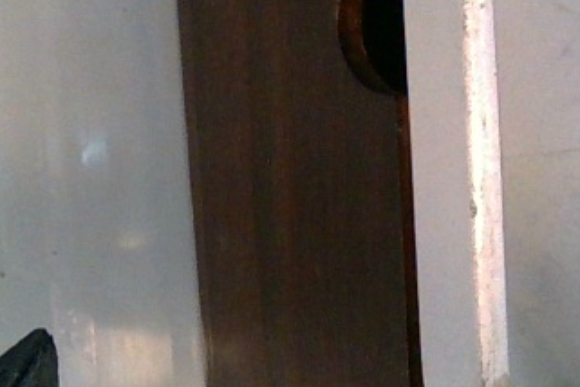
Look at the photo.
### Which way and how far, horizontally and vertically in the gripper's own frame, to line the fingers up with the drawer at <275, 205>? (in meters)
Move 0.013 meters left and 0.036 meters down.

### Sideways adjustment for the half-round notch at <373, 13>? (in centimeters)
Should be 1.0 centimeters right.

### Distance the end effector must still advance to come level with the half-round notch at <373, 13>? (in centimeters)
The half-round notch at <373, 13> is 8.6 centimeters ahead.

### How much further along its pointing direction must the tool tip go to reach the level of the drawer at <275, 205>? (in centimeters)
Approximately 10.0 centimeters.

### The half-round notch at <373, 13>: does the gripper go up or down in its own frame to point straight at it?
Move up.

